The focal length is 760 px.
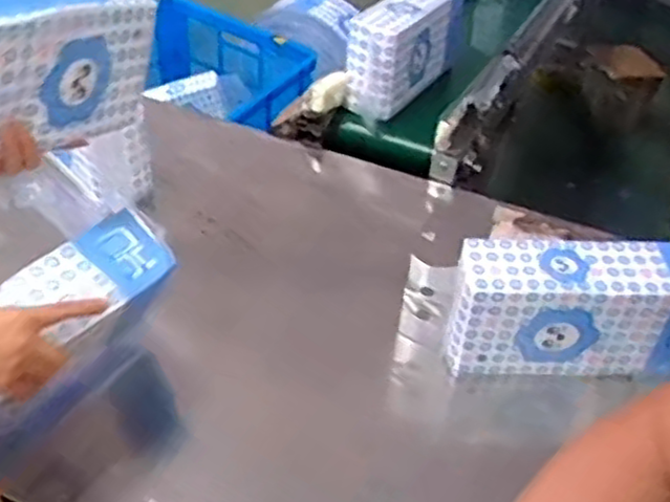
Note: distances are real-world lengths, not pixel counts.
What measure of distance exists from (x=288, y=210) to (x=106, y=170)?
0.919ft

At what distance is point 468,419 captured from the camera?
3.572 ft

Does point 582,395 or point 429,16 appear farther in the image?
point 429,16

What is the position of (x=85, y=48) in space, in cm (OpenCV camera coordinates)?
(-26.7, -21.7, 83.1)

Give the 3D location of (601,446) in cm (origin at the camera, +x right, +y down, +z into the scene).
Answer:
(17.4, 12.8, 49.3)

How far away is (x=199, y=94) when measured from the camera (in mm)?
2820

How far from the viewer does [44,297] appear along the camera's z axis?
765mm

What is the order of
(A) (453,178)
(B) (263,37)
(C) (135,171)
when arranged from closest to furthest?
(C) (135,171)
(A) (453,178)
(B) (263,37)

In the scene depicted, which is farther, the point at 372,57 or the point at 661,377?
the point at 372,57

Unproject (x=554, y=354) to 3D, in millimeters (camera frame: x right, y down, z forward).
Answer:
(290, 138, 1002)

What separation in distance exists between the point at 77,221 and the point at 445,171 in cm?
63.6

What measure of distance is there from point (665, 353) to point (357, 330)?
0.485 meters

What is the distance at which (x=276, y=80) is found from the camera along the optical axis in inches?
109.78

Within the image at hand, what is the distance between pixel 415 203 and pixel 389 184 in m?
0.065

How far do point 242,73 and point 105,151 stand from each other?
177.2 centimetres

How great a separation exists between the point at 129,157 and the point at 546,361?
2.228 ft

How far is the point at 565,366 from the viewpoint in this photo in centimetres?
102.4

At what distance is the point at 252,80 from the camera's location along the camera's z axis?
285.8cm

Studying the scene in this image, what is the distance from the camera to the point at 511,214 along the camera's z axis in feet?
4.212

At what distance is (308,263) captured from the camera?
1.187 meters

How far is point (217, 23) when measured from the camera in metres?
2.670

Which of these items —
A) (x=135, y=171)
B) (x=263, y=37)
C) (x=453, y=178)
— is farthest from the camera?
(x=263, y=37)

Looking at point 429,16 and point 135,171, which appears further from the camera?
point 429,16
